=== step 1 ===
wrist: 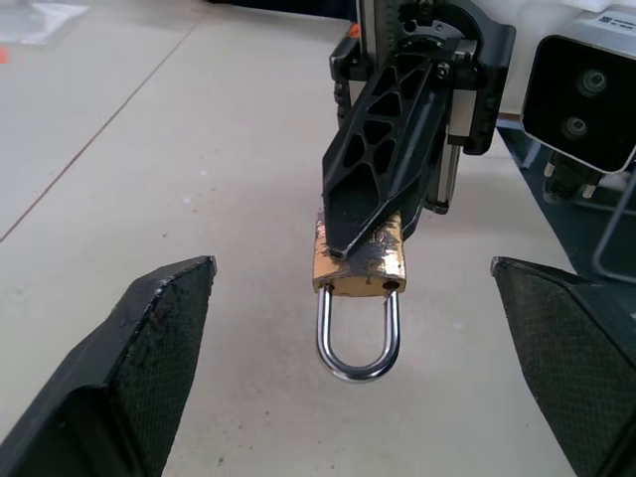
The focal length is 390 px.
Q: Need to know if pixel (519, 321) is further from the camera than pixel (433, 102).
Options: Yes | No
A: No
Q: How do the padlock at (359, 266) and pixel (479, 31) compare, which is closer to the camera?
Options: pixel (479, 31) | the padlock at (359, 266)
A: the padlock at (359, 266)
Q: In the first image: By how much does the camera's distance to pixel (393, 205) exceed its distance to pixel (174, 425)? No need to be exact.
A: 0.03 metres.
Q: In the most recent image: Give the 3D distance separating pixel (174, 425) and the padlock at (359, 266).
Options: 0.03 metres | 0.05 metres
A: 0.05 metres
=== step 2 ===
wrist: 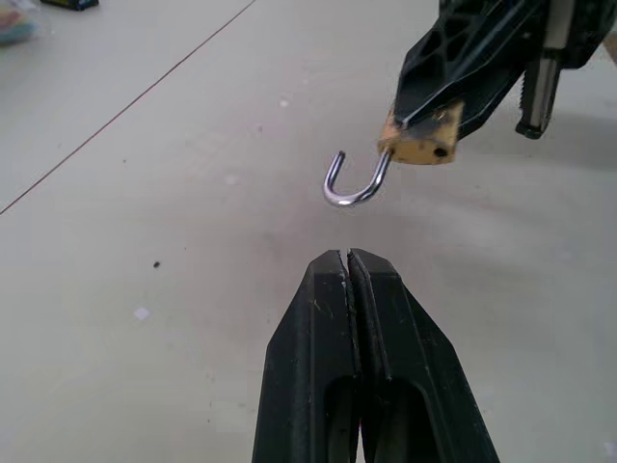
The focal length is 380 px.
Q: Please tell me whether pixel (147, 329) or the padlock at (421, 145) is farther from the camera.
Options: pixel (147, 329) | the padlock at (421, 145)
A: pixel (147, 329)
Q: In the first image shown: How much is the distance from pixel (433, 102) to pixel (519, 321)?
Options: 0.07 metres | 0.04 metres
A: 0.07 metres
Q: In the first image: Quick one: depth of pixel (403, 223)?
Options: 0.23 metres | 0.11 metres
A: 0.11 metres
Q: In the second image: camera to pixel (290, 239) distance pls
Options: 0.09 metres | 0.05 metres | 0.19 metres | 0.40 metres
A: 0.19 metres
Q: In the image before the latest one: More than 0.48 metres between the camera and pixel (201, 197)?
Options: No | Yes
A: No
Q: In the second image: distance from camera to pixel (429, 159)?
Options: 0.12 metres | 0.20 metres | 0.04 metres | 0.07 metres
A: 0.12 metres
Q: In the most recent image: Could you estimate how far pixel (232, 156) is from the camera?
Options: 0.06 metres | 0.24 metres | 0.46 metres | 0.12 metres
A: 0.24 metres
